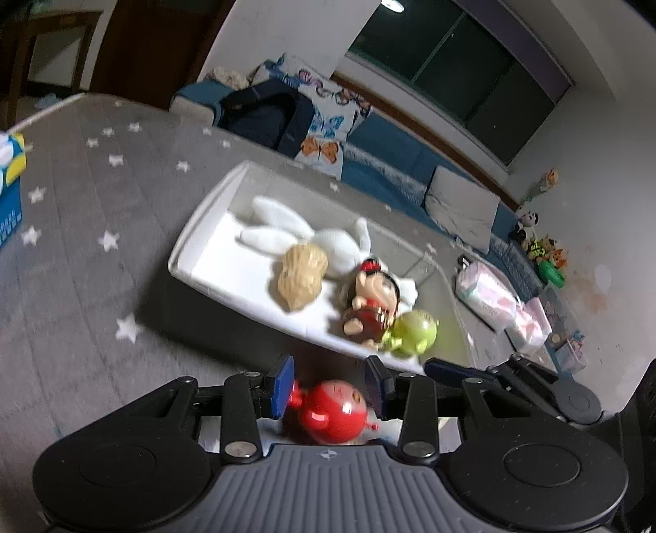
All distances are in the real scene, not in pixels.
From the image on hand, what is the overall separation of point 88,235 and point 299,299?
217 mm

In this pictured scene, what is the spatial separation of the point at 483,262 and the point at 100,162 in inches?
34.14

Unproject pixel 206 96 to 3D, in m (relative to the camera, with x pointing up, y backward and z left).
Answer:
(0.759, -0.963, 0.494)

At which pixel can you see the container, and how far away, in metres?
[197, 229], 0.205 metres

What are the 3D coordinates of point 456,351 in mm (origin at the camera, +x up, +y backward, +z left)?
(-67, -302, -134)

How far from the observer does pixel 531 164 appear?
231.7 centimetres

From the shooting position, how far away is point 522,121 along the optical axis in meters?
2.25

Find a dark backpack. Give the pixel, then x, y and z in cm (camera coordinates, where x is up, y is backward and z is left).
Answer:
(267, 115), at (70.6, -108.1, 25.8)

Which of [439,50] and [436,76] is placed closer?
[439,50]

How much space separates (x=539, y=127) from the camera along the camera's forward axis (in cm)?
225.6

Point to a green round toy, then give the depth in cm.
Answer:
(412, 332), 30.5 cm

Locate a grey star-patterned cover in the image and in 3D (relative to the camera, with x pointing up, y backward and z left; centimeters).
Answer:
(102, 204), at (8.8, -24.7, 24.0)

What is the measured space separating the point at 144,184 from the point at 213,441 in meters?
0.29

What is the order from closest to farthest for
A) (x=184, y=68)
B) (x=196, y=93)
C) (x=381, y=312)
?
(x=381, y=312) → (x=196, y=93) → (x=184, y=68)

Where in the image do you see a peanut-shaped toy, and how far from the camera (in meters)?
(301,276), 0.278 meters

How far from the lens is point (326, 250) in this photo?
0.32 m

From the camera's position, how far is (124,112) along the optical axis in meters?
0.38

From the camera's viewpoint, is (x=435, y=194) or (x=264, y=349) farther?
(x=435, y=194)

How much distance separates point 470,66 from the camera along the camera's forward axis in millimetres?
1940

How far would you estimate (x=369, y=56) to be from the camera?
1.91m

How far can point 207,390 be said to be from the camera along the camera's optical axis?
0.10 metres

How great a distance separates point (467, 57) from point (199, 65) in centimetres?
215.1

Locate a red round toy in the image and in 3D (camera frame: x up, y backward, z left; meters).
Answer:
[332, 412], at (-0.082, -0.191, -0.001)
